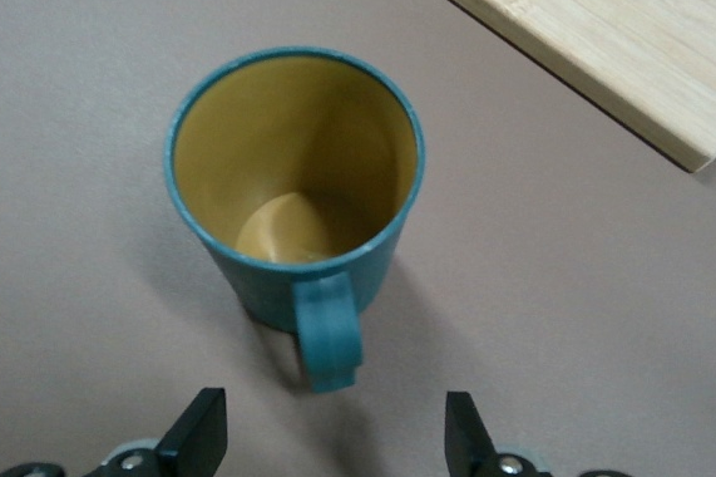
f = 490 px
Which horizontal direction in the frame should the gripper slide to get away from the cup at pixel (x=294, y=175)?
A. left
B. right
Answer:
B.
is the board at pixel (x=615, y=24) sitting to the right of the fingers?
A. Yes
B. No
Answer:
A.
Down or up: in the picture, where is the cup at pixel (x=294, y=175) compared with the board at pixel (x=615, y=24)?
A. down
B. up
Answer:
A.
